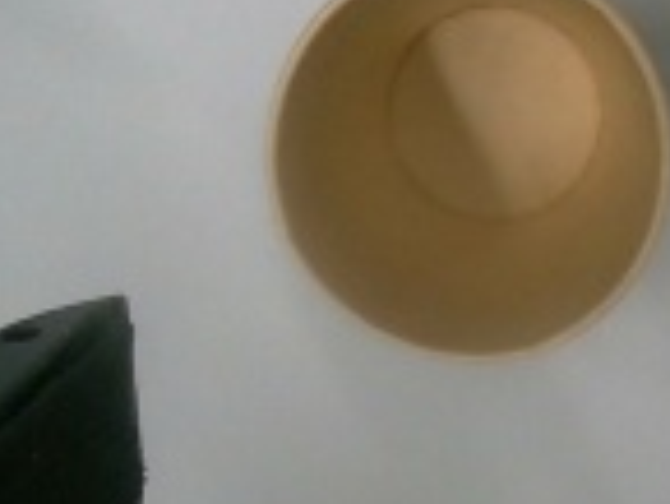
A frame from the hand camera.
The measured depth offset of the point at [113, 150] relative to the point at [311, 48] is 0.097 m.
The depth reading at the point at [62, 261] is 0.293 m.
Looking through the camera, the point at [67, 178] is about 0.286 m away.
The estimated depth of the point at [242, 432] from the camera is 0.294 m.
